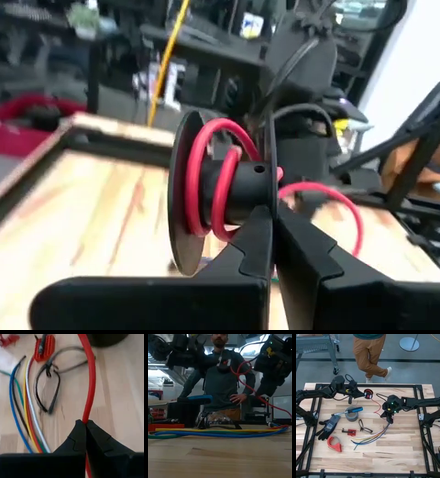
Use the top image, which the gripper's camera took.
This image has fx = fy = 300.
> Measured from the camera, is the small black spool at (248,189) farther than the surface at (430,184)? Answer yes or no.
No.
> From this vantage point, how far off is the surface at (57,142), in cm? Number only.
56.2
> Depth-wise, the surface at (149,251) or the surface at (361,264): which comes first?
surface at (361,264)
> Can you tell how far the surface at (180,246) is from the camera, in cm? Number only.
10.8
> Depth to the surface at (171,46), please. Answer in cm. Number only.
88.3
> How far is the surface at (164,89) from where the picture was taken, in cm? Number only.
315.8
